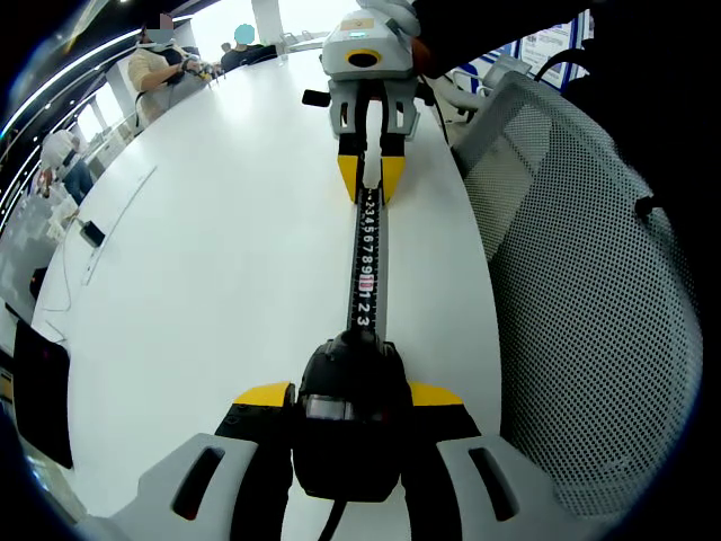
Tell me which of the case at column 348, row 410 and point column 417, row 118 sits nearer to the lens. case at column 348, row 410
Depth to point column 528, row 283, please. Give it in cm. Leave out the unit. 18.1
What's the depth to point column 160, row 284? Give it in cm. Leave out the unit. 20.4
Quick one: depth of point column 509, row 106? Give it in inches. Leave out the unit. 7.4
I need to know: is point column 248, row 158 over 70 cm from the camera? No.
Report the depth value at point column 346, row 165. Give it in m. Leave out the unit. 0.214
